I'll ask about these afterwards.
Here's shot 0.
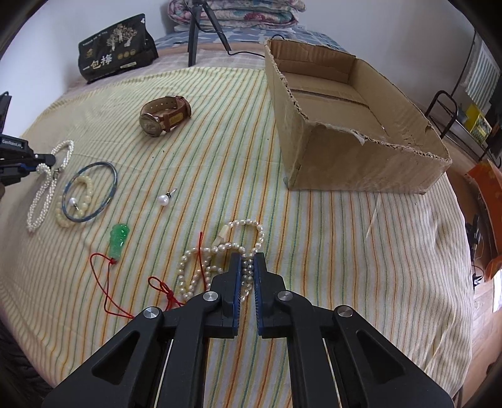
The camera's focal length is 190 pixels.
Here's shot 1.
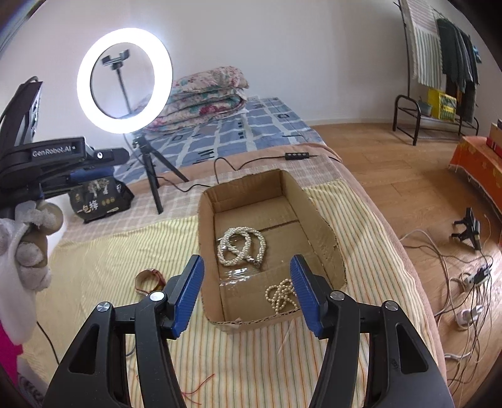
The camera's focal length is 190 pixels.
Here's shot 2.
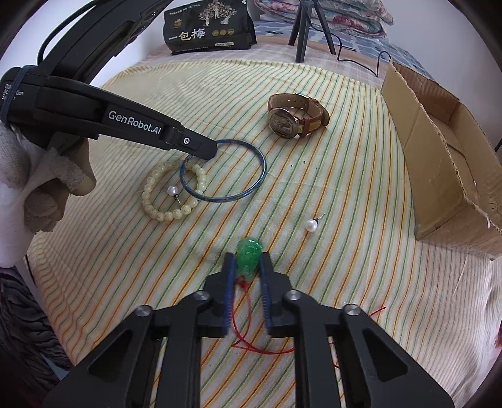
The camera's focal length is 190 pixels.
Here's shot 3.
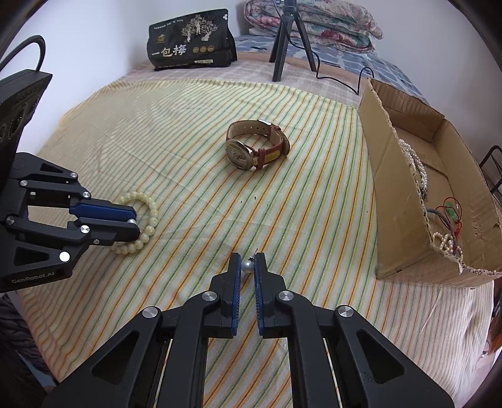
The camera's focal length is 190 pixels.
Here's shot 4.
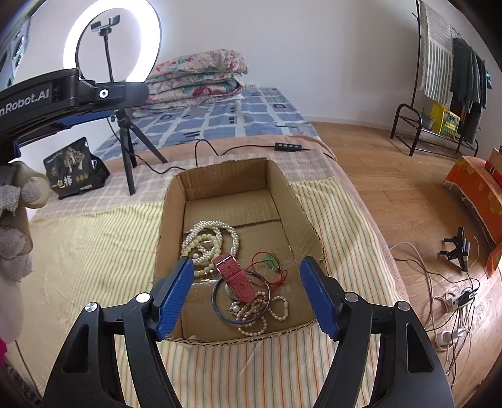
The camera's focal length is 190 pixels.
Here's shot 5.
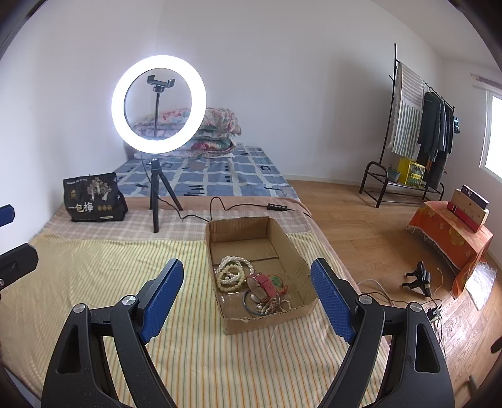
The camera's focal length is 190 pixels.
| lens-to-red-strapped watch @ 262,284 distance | 302 millimeters |
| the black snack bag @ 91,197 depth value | 464 millimeters |
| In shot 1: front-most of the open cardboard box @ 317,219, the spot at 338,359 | the spot at 338,359 |
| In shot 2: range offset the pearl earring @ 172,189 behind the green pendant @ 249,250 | 30 millimeters |
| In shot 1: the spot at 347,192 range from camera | 362 millimeters |
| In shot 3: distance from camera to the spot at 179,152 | 186 millimeters |
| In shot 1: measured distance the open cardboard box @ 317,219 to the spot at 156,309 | 245 millimeters |
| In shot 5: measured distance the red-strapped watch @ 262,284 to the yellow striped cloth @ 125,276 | 292 millimeters |
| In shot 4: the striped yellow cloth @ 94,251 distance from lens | 270 millimeters |
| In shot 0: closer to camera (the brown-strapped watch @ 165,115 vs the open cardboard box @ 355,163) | the open cardboard box |
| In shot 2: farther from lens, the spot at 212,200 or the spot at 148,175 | the spot at 148,175 |
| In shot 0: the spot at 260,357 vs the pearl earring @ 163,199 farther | the pearl earring @ 163,199 |
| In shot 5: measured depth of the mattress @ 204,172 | 969 millimeters |
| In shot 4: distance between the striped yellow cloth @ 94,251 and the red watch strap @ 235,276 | 291 millimeters |
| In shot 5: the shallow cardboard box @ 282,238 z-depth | 435 millimeters |
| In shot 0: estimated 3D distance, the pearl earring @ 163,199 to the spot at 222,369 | 124 millimeters |
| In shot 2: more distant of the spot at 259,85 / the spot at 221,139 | the spot at 259,85 |
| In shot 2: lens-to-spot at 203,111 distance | 199 millimeters |
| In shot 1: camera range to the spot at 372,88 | 1249 millimeters |
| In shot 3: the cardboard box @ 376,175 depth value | 152 millimeters |
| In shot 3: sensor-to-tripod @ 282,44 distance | 259 millimeters |
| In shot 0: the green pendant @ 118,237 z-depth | 124 millimeters |
